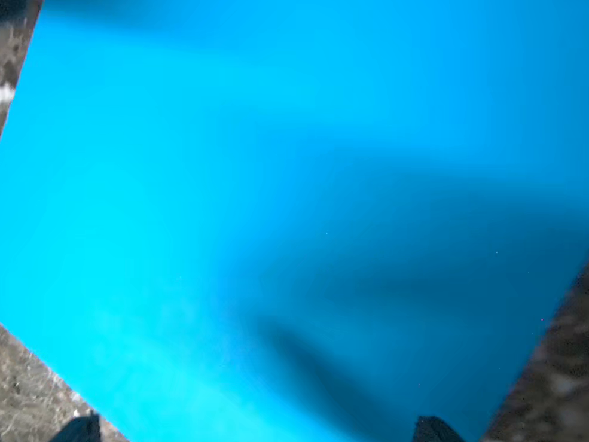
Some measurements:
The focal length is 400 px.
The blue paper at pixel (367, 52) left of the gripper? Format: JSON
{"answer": false}

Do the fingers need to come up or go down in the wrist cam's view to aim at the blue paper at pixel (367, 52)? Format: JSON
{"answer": "up"}

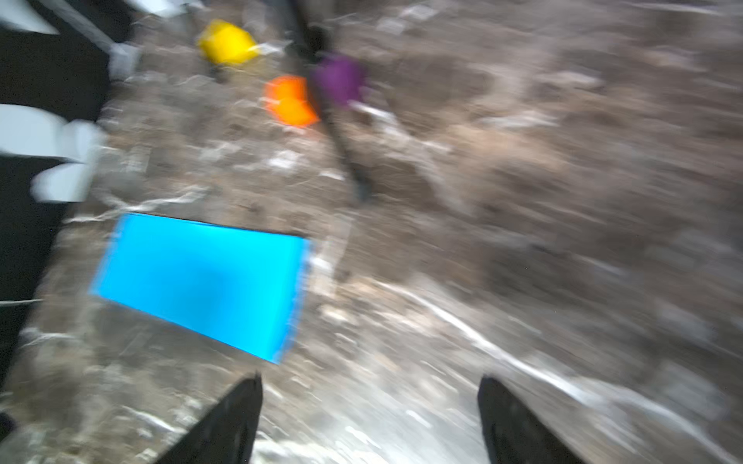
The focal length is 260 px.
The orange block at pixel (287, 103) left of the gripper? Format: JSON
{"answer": true}

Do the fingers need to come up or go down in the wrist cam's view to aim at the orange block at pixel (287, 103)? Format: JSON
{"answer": "up"}

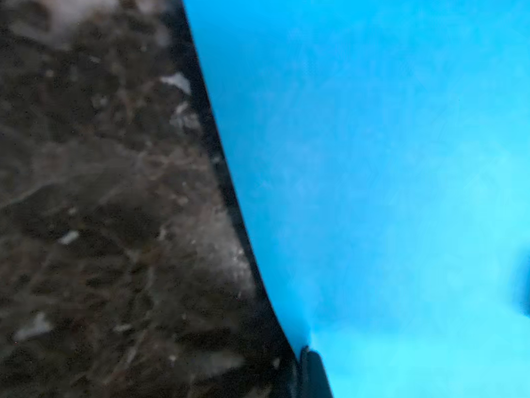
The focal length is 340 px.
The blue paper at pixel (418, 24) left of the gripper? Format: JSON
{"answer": false}

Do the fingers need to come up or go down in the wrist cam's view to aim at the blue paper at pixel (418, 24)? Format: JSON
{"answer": "up"}

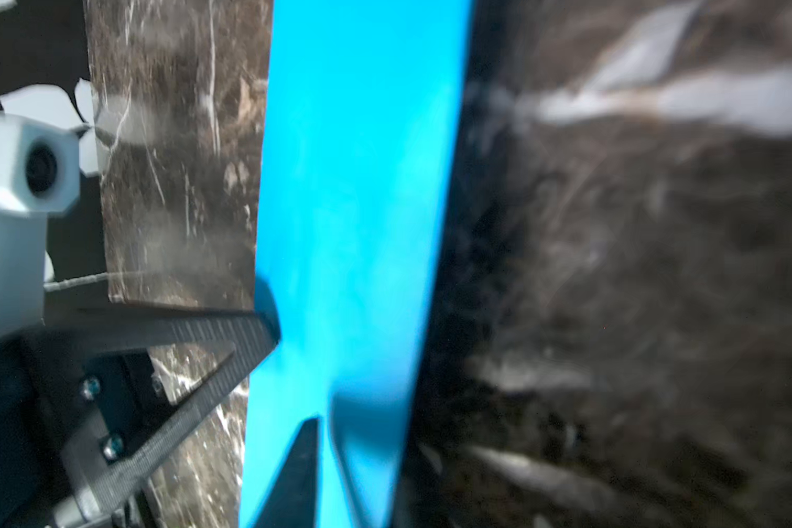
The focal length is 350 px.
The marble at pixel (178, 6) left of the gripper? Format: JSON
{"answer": true}

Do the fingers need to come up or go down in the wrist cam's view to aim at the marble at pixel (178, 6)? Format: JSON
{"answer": "up"}

